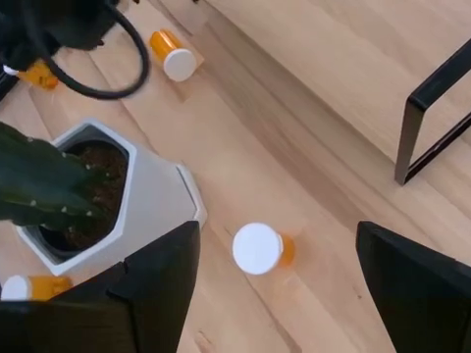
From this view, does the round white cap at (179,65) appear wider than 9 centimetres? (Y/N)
N
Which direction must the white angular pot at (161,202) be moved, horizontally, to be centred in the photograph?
right
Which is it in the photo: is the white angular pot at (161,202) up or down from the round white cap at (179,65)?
down
